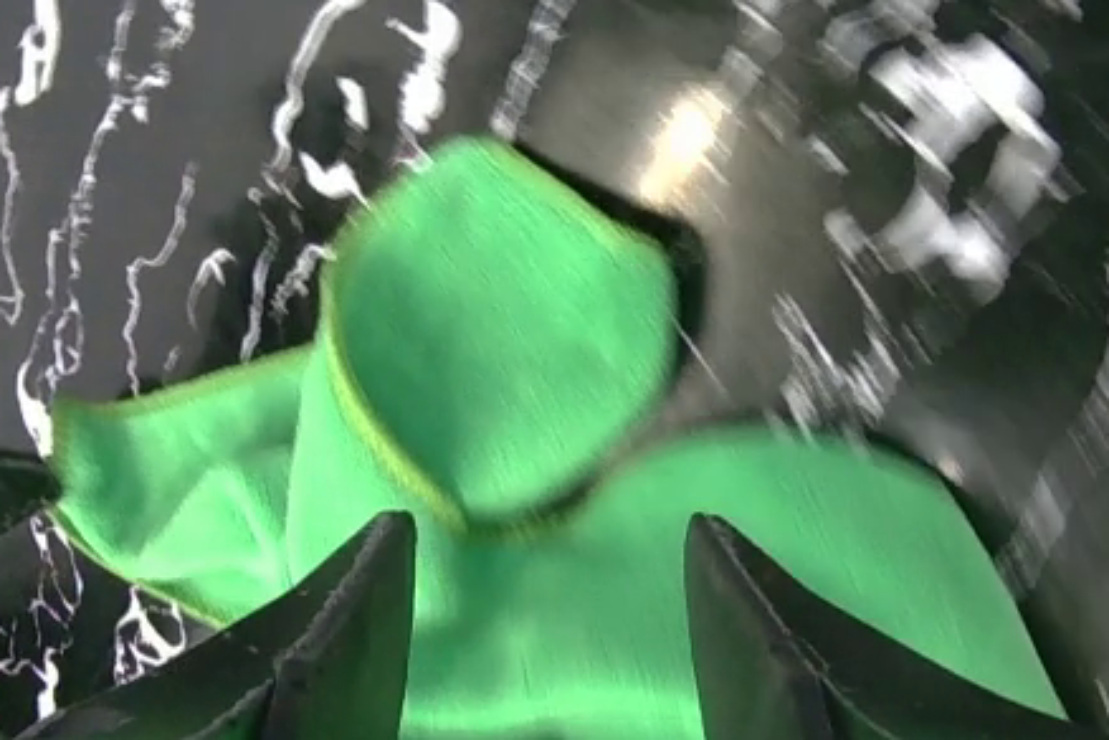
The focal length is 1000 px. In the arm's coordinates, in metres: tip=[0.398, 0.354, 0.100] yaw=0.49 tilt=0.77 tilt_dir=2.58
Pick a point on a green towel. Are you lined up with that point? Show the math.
Green towel: pixel (489, 356)
Spot straight below the gripper: (714, 416)
Gap right in the image ≈ -0.050 m
Gap up in the image ≈ 0.012 m
Image right, in the arm's axes = (cos(yaw), sin(yaw)) = (cos(0.49), sin(0.49)) = (0.882, 0.471)
Image up, in the arm's axes = (-sin(yaw), cos(yaw)) = (-0.471, 0.882)
Move = gap right · image right + gap up · image up = -0.050 · (0.882, 0.471) + 0.012 · (-0.471, 0.882) = (-0.050, -0.013) m
Goal = tip + move = (0.398, 0.354) + (-0.050, -0.013) = (0.348, 0.341) m
Length of the move = √((-0.050)² + (-0.013)²) = 0.052 m
Lined up (within 0.02 m)? 0.052 ≥ 0.02, so no
